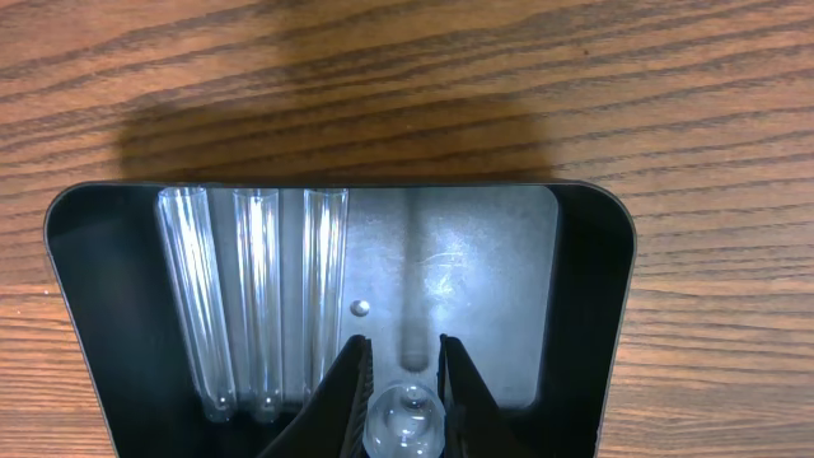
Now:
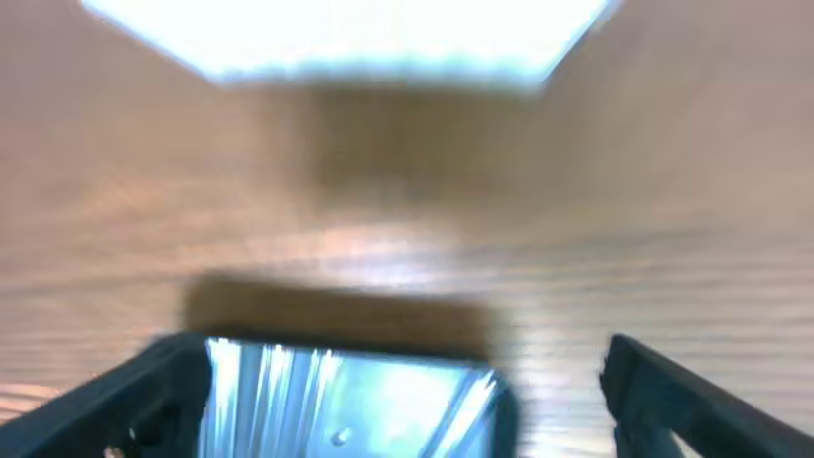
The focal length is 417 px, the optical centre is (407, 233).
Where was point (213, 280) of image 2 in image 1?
[149, 112]
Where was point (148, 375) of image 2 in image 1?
on the gripper
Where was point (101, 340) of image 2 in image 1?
[19, 209]
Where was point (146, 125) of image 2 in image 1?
out of view
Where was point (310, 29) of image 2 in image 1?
out of view
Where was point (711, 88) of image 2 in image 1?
out of view
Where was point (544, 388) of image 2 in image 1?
hidden
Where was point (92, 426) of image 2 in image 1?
on the gripper
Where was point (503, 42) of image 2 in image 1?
out of view
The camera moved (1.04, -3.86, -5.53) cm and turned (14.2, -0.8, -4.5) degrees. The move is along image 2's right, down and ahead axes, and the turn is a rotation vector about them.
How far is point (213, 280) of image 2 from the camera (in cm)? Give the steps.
Same point in image 1: (149, 112)
Lens distortion: small
Without the rotation = (149, 112) rotated by (-14.2, 0.8, 4.5) degrees = (174, 201)
Parallax in y = 201 - 280 = -79 px
Pixels from centre = 201 - 233 = -32 px
Depth = (focal length * move down - pixels from centre * move ahead) / parallax = (417 * (-3.86) - (-32) * (-5.53)) / (-79) = (-1609.62 - 176.96) / (-79) = -1786.58 / (-79) = 22.6 cm
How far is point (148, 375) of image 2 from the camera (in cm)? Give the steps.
Same point in image 1: it moves with the camera, so can't triangulate
Estimated depth: about 7.7 cm
